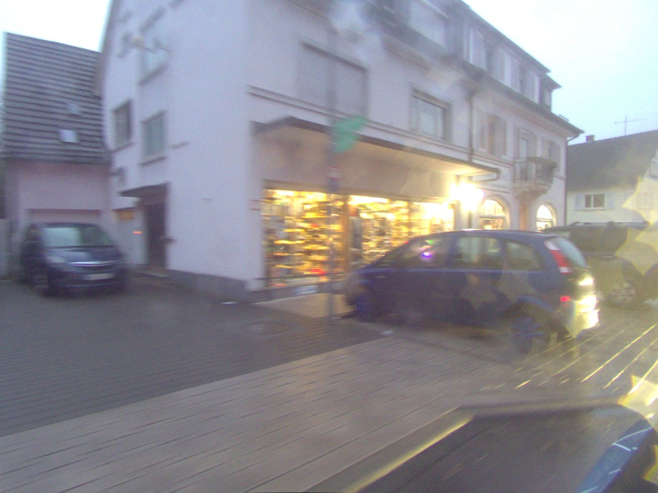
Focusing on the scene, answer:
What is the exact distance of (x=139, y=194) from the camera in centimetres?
1271

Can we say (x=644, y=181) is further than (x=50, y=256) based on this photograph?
Yes

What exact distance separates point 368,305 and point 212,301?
3424 mm

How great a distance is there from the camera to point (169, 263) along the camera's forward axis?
11322 millimetres

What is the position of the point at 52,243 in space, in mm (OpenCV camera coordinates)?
(-6024, -61, 8469)

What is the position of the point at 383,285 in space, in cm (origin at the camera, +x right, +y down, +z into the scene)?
(92, 64, 704)

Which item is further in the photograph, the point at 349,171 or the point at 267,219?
the point at 349,171

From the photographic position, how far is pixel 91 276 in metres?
8.38

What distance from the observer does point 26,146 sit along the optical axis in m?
13.1

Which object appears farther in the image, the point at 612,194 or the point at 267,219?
the point at 612,194

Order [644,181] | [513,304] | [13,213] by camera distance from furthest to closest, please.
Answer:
1. [644,181]
2. [13,213]
3. [513,304]

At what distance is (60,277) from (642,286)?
12.3 m

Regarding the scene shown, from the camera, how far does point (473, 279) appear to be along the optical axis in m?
6.04

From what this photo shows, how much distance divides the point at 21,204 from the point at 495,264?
14861mm

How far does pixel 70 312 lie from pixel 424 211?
12.8 meters

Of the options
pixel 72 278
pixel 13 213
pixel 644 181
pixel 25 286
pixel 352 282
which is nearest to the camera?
pixel 352 282

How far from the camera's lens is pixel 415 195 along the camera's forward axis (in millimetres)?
13134

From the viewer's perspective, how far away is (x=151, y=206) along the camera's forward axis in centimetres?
1270

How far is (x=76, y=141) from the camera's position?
568 inches

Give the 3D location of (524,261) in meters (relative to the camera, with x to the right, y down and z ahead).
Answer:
(2.62, 0.19, 5.72)

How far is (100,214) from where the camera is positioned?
15.1 m

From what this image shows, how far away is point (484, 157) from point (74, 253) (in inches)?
577

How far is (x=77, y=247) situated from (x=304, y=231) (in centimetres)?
609
